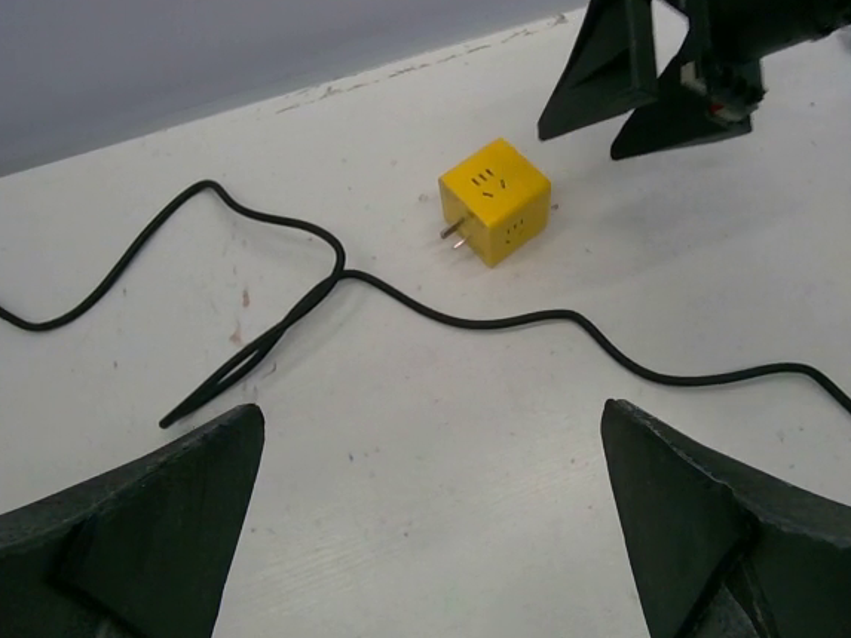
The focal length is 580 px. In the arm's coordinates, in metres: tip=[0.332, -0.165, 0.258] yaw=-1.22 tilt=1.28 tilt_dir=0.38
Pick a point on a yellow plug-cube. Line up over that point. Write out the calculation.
Yellow plug-cube: at (496, 198)
Spot straight below the gripper: (483, 516)
Error right in the picture ≈ 0.016 m
Error up in the picture ≈ 0.205 m
Picture right, in the arm's axes = (cos(yaw), sin(yaw)) = (cos(-1.22), sin(-1.22)) = (0.344, -0.939)
Picture up, in the arm's axes = (-sin(yaw), cos(yaw)) = (0.939, 0.344)
Move = error right * picture right + error up * picture up = 0.016 * (0.344, -0.939) + 0.205 * (0.939, 0.344) = (0.198, 0.055) m
Goal = tip + move = (0.332, -0.165) + (0.198, 0.055) = (0.530, -0.110) m
Distance to move = sqrt(0.198^2 + 0.055^2) = 0.205 m
Lined up before the move (within 0.02 m)? 0.205 >= 0.02, so no
